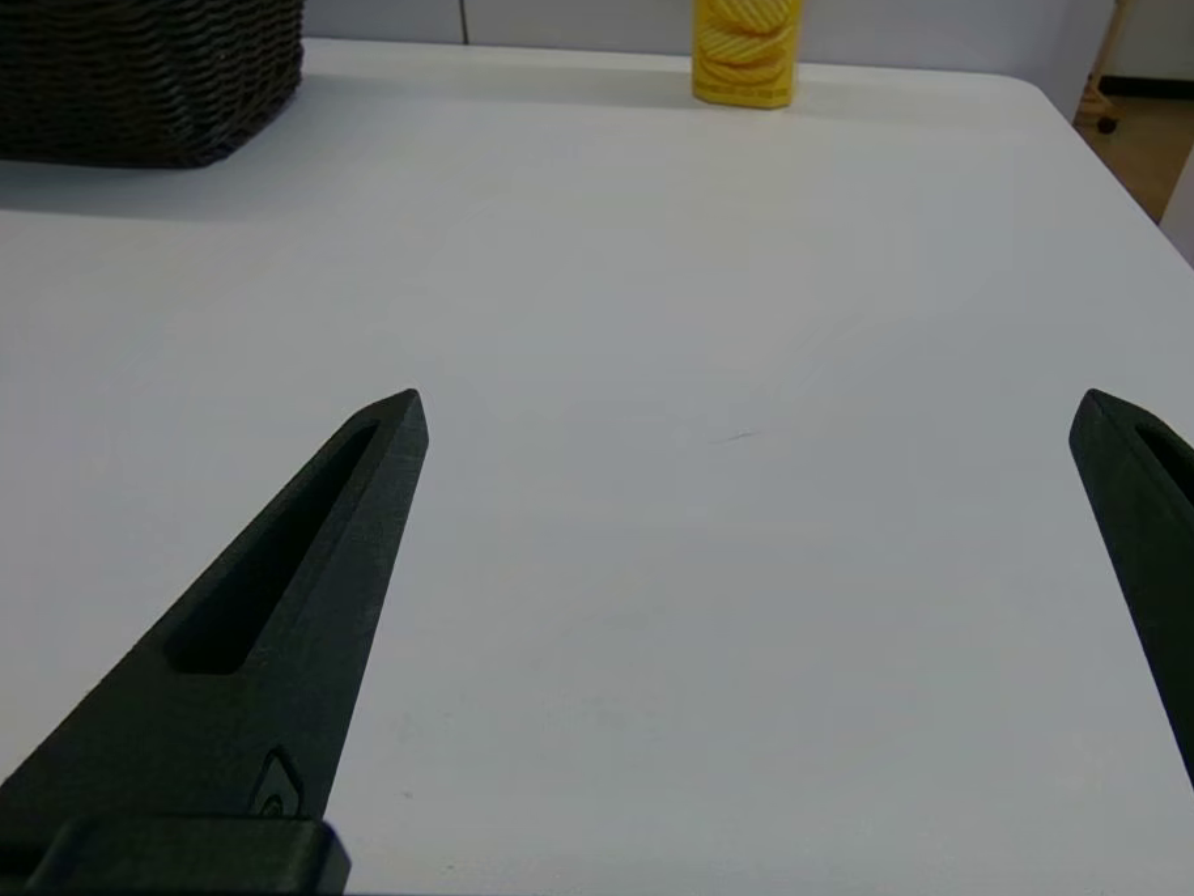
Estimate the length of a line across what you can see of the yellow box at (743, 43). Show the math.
Actual size: about 6.7 cm
Opposite edges: (692, 43), (797, 43)
Size in the image = 797 - 692 = 105 px
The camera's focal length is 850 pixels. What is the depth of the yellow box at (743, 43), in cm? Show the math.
Depth = focal length * actual size / size in the image = 850 * 6.7 / 105 = 54.2 cm
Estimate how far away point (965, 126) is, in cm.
54.7
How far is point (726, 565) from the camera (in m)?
0.257
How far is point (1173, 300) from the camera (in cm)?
38.9
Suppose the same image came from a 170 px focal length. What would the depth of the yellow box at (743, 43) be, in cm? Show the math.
Depth = focal length * actual size / size in the image = 170 * 6.7 / 105 = 10.8 cm
